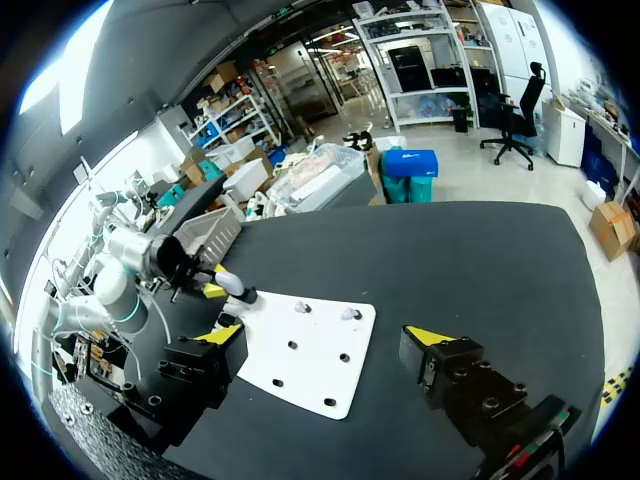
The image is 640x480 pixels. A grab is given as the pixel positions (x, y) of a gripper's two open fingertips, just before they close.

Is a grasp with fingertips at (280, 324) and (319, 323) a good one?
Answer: No

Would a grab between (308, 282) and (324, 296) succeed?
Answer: No

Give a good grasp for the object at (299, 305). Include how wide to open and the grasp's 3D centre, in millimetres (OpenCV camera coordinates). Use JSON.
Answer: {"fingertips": [[301, 320], [307, 299]], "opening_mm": 35, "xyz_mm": [-30, 88, 308]}

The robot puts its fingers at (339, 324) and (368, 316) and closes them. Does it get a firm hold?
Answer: Yes

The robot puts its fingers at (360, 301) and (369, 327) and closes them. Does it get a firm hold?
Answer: No

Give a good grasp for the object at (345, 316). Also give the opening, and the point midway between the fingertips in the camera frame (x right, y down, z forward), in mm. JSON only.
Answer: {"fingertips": [[331, 317], [377, 319]], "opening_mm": 63, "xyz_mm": [38, 89, 264]}

